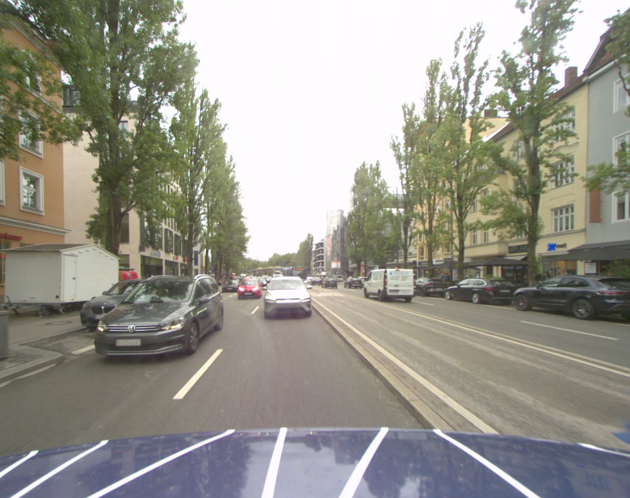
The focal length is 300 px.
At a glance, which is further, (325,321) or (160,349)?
(325,321)

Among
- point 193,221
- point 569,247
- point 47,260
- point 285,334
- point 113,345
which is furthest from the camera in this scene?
point 193,221

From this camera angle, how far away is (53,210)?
1904 centimetres

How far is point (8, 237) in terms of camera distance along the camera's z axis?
50.3ft

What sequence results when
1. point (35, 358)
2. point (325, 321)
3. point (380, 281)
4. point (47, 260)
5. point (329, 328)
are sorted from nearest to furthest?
point (35, 358), point (329, 328), point (325, 321), point (47, 260), point (380, 281)

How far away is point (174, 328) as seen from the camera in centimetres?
535

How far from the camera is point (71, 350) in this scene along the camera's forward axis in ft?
21.3

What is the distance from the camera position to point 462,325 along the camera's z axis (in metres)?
10.3

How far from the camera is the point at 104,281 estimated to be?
538 inches

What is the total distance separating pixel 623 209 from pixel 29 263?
1423 inches

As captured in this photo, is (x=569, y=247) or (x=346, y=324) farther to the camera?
(x=569, y=247)

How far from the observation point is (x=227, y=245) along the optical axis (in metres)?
46.1

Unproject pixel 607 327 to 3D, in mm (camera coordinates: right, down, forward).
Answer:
(9624, 2666, 10878)

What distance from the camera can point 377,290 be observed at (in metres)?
18.7

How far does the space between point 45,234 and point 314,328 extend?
2025 cm

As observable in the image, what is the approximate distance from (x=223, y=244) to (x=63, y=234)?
2654 centimetres

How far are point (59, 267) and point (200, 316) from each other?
904 cm

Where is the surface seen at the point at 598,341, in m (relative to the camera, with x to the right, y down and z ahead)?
(7.07, 2.38, 8.17)

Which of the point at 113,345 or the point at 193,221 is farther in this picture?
the point at 193,221

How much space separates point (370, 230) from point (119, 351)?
2039 inches

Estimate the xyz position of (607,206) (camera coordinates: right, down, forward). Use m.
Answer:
(19.94, -2.76, 23.40)

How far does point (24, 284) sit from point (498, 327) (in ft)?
57.7

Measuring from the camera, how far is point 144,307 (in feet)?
19.1
